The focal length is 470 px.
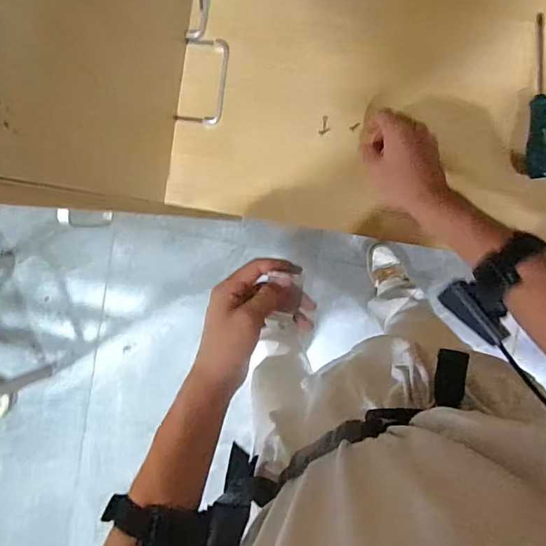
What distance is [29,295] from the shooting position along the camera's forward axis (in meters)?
1.421

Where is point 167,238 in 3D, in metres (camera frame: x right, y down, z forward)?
(-0.304, -0.103, 1.366)

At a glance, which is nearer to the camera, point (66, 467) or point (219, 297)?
point (219, 297)

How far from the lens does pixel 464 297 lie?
17.10 inches

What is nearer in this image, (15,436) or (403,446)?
(403,446)

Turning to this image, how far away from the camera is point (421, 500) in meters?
0.279

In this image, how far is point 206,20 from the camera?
57.4cm

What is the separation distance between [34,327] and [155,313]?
1.190 ft

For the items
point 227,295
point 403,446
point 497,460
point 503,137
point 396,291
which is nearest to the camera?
point 497,460

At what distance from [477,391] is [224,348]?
0.900ft

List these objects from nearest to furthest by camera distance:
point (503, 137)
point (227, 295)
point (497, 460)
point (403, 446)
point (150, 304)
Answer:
point (497, 460) < point (403, 446) < point (227, 295) < point (503, 137) < point (150, 304)

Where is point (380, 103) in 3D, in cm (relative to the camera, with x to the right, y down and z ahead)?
(13.4, -21.2, 57.3)

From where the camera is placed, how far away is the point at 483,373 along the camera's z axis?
523 mm

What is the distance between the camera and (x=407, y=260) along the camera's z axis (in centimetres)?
128.6

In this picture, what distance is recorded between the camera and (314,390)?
61.9 cm

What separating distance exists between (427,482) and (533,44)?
0.518m

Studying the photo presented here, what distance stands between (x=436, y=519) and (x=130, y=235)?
1.250 meters

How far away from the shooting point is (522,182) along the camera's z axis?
22.05 inches

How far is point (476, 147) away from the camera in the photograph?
22.39 inches

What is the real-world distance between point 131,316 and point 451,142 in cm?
109.5

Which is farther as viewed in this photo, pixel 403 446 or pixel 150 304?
pixel 150 304

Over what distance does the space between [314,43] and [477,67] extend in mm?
201

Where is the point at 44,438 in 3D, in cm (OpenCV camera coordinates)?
(-69.5, 50.4, 147.4)
